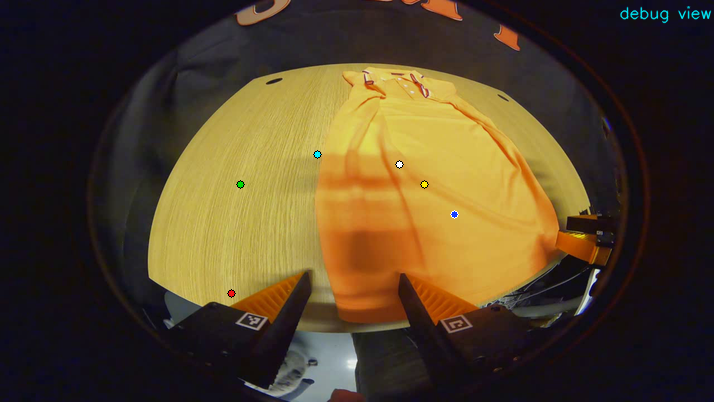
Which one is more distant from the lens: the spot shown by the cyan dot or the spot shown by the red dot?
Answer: the spot shown by the cyan dot
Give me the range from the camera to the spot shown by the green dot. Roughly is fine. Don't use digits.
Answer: eight inches
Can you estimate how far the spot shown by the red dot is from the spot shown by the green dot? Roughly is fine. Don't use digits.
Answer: six inches
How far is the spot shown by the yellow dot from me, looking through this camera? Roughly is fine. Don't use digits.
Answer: eight inches
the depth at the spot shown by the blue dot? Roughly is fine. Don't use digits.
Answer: seven inches
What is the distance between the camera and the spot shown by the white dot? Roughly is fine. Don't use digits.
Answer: eight inches
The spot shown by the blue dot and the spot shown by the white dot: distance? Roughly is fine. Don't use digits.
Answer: four inches
